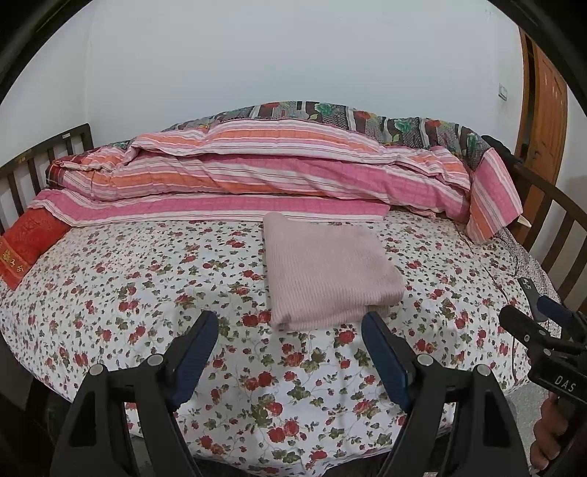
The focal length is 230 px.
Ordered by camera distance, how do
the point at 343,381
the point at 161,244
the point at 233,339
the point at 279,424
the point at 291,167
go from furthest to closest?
the point at 291,167 → the point at 161,244 → the point at 233,339 → the point at 343,381 → the point at 279,424

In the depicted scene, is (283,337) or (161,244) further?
(161,244)

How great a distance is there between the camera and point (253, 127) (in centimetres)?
54.3

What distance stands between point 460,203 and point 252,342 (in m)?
0.744

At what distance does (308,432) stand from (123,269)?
0.432 m

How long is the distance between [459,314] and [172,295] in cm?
48.8

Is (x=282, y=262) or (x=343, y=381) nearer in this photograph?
(x=343, y=381)

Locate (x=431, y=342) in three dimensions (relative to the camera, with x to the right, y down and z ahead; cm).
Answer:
(21.6, 13.4, 27.7)

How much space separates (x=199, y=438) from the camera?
0.617ft

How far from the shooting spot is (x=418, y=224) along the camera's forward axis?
0.586 meters

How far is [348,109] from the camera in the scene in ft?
2.036

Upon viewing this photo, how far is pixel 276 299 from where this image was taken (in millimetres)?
285

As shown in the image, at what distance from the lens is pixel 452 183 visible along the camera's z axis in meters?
0.551

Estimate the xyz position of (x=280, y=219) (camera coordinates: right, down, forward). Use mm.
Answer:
(-20, -73, 464)

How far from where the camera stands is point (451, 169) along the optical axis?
544 mm

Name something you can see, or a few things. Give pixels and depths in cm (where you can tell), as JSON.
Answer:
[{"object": "red cushion", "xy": [25, 241]}, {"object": "flowered bed sheet", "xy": [146, 287], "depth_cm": 33.6}, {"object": "pale pink knit garment", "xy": [327, 272], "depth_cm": 31.0}]

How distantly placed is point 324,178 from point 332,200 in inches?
2.74

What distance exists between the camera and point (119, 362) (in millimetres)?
225
